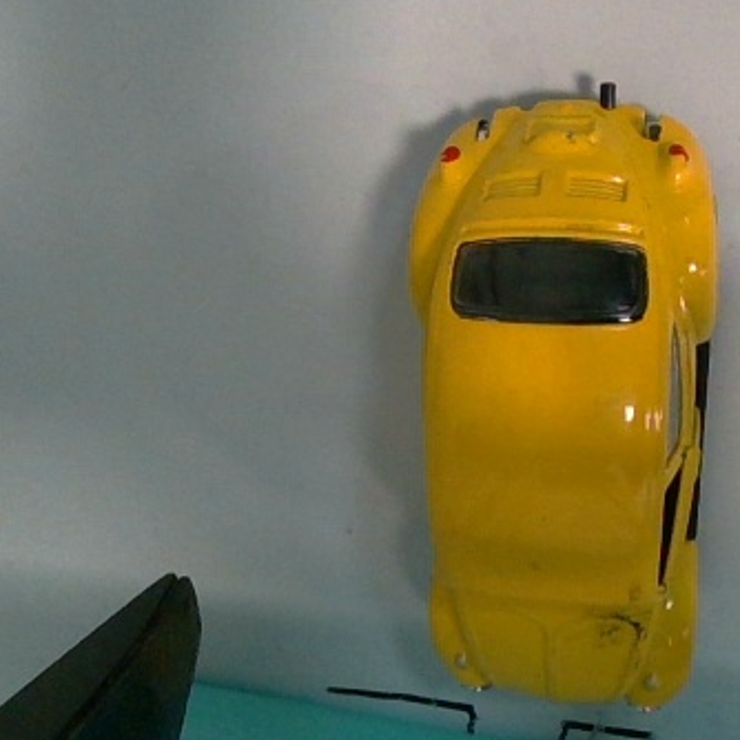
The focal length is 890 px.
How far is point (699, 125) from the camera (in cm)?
12.9
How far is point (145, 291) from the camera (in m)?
0.162
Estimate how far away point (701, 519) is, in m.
0.153
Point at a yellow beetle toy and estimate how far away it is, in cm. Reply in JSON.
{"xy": [570, 408], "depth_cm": 11.1}
